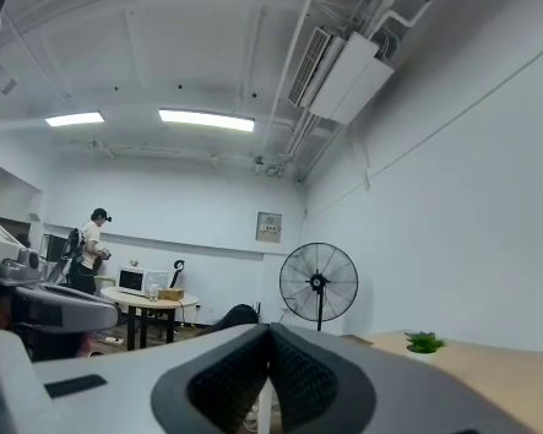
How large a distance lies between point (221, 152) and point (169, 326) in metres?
2.806

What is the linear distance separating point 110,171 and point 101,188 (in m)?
0.402

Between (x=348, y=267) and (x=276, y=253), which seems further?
(x=276, y=253)

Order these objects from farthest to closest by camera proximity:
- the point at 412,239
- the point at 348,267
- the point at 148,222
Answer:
the point at 148,222 → the point at 348,267 → the point at 412,239

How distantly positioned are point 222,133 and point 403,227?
2911 mm

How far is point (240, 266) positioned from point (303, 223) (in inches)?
56.42

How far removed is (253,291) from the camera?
121.91 inches

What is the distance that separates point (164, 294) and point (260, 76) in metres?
2.719

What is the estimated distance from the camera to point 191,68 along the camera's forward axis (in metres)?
1.956

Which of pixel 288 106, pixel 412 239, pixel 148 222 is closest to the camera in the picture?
pixel 412 239

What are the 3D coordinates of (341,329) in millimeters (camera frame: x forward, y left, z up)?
(1837, -813, -1274)

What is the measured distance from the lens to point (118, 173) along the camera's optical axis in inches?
120.63

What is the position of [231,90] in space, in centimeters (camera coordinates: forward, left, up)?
(228.5, 54.3, 175.6)

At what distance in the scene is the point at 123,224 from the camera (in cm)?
286.1

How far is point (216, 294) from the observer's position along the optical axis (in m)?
2.961

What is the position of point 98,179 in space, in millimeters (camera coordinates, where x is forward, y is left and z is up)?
(2943, 3507, 838)

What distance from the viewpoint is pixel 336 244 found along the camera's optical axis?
2327 millimetres

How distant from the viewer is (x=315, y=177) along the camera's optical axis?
3318 mm

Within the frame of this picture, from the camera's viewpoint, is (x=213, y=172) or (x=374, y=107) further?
(x=213, y=172)

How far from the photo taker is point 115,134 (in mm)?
2764

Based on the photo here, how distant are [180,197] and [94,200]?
184.7 centimetres

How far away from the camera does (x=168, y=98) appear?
2.329 m

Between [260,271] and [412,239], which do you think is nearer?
[412,239]
